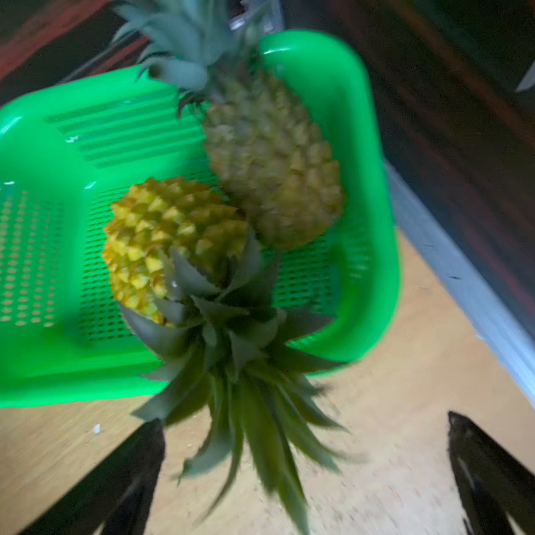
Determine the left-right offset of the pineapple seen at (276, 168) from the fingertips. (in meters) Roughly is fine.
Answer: Left: 0.02m
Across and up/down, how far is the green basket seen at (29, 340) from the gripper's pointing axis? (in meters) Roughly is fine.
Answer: Left: 0.27m / down: 0.10m
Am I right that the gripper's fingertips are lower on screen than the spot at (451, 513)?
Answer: No
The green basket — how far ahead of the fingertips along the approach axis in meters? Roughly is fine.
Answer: 0.17m
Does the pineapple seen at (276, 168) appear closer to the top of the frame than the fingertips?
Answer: Yes
